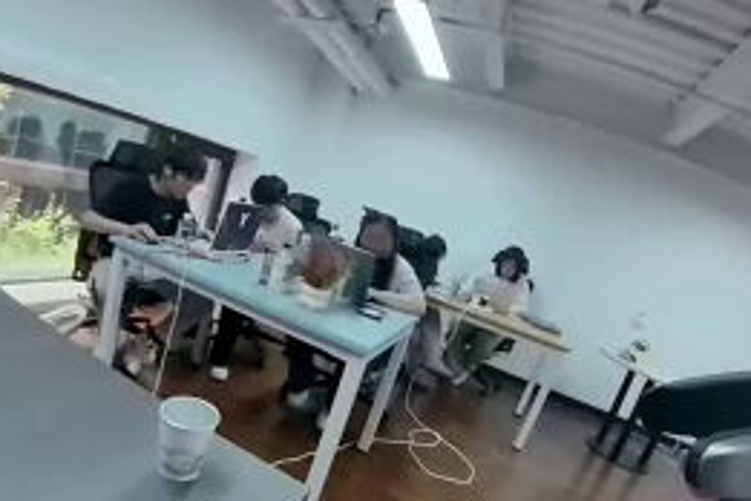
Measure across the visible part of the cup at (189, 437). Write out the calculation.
True size: about 10.9 cm
Opposite edges: (189, 398), (189, 482)
Size in pixels = 482 - 398 = 84 px
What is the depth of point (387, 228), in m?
2.088
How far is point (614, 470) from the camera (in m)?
2.946
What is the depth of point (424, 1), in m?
2.213
